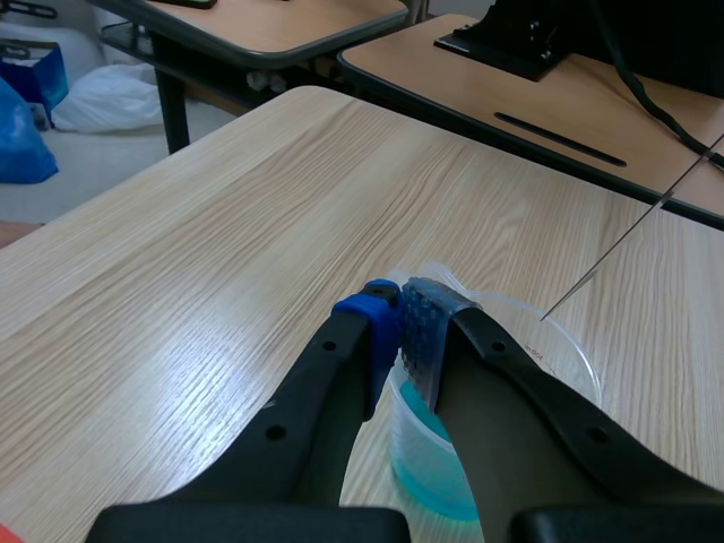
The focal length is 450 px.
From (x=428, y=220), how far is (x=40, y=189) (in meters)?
1.63

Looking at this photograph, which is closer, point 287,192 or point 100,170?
point 287,192

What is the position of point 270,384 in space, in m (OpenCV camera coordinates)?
(-0.059, 0.064, 0.276)

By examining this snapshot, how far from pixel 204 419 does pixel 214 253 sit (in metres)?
0.14

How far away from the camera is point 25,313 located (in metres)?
0.29

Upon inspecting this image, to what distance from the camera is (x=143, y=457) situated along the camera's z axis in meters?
0.23

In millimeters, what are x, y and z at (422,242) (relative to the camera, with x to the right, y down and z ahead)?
(50, -34, 392)

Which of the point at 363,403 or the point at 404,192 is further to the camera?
the point at 404,192

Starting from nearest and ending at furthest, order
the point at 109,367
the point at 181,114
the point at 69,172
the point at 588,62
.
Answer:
the point at 109,367 → the point at 588,62 → the point at 181,114 → the point at 69,172

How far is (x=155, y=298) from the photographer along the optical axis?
310mm

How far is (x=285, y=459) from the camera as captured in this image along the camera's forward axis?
0.06 metres

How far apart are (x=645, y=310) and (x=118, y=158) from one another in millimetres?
1841

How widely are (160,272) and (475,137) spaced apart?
42.4cm

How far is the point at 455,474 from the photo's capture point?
0.18m

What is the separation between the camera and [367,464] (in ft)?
0.82

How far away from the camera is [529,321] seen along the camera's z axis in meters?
0.23

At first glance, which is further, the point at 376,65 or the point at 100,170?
the point at 100,170

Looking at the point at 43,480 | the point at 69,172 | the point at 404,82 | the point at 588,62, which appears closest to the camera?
the point at 43,480

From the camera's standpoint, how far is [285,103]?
1.774 feet

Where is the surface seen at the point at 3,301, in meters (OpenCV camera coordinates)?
(-0.239, 0.013, 0.290)

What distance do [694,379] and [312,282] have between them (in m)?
0.29

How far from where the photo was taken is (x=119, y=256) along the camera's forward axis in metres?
0.33

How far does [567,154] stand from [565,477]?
55.5cm
